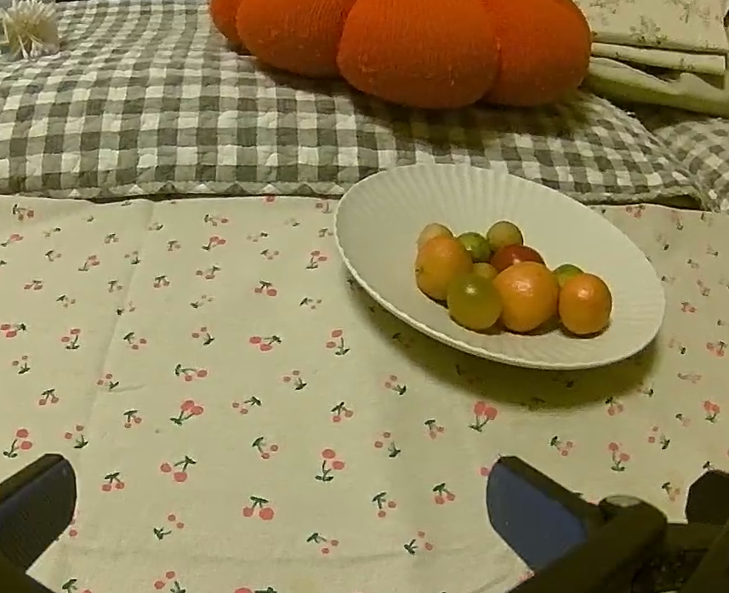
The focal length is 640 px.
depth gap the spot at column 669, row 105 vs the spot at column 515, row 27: 21 cm
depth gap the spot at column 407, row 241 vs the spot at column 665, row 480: 12 cm
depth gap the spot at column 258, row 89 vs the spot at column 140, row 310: 14 cm
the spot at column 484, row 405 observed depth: 33 cm
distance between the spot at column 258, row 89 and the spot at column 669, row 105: 51 cm
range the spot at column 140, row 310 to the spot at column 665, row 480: 31 cm
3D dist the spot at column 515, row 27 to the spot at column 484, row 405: 33 cm
